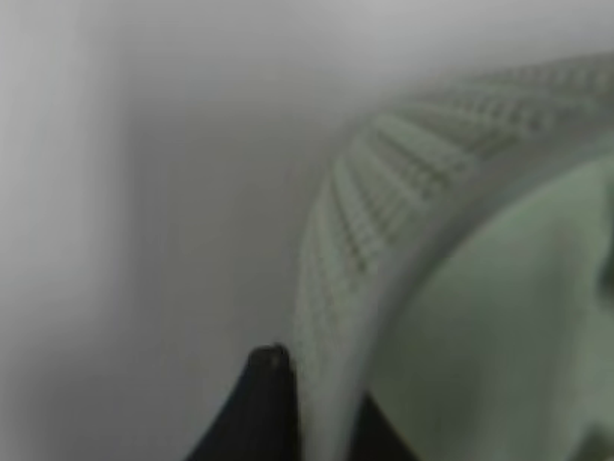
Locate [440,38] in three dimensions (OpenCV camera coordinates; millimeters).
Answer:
(31, -44, 171)

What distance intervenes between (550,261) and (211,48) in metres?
0.09

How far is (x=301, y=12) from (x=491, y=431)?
10.3 cm

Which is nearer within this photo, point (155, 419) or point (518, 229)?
point (518, 229)

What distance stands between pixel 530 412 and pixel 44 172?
0.396ft

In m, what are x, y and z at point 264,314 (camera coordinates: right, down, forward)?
(-0.010, 0.020, 0.179)

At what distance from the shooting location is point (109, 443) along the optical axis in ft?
0.60

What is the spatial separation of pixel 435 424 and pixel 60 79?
111 millimetres

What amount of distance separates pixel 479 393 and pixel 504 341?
0.043 feet

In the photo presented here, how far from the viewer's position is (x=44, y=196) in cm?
16.3

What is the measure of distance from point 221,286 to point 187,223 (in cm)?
1.8

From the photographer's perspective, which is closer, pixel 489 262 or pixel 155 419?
pixel 489 262

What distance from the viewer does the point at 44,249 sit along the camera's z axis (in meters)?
0.17

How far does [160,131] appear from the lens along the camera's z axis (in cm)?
16.5

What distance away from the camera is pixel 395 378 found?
6.42 inches

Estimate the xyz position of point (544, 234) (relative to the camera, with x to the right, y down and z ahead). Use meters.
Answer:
(0.050, 0.001, 0.159)

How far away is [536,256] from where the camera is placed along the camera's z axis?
0.527 feet

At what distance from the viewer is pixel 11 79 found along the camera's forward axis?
0.16 metres

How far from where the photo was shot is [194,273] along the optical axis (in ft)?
0.57

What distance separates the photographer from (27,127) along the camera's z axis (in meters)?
0.16
